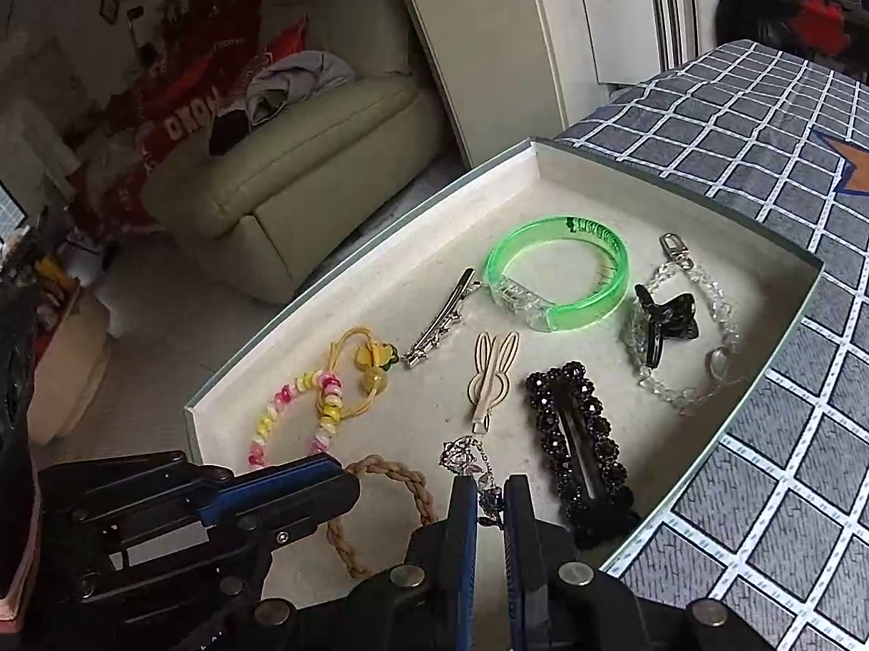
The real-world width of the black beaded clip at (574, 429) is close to 2.9 centimeters.
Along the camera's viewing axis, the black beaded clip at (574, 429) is 17.9 centimeters out.
